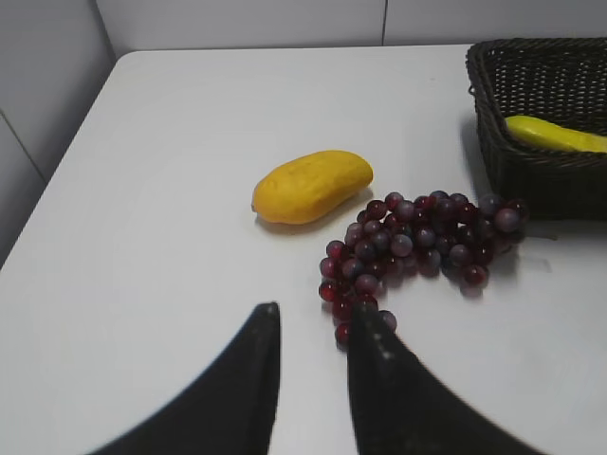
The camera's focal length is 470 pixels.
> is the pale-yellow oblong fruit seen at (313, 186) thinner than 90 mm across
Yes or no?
Yes
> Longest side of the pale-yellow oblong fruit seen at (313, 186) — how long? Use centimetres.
~11.3 cm
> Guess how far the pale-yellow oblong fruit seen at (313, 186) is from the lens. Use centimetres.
~41.2 cm
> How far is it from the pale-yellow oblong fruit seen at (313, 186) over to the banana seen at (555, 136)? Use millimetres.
~249 mm
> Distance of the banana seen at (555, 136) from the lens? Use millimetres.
~463 mm
